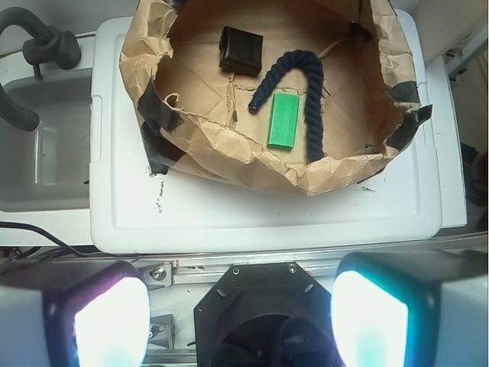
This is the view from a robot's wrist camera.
The width across the black box works out to 1.9 inches.
From where the picture was taken, the black box is about 10.6 inches away.
